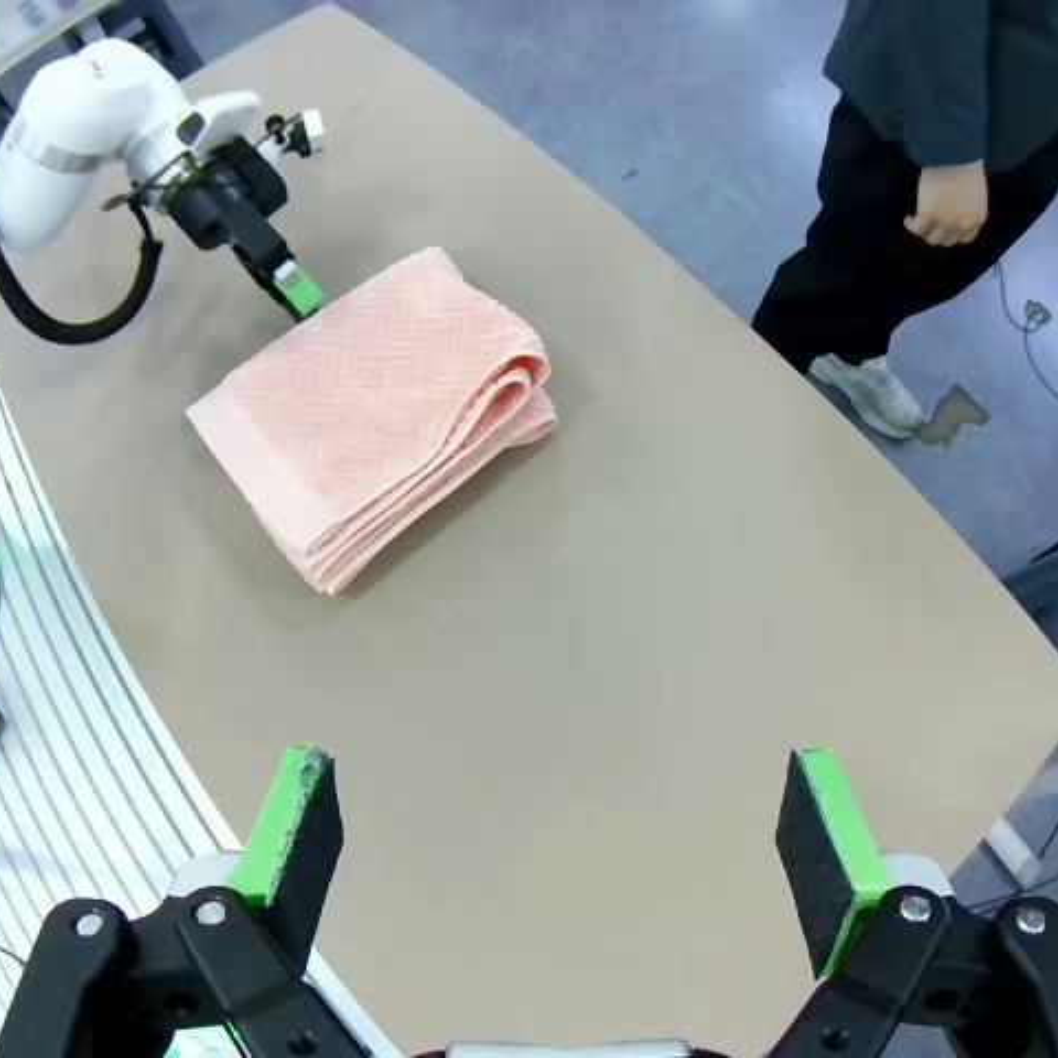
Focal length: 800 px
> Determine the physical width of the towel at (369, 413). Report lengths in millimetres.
About 246mm, judging by the image.
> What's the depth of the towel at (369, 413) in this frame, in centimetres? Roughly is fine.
Depth: 60cm.
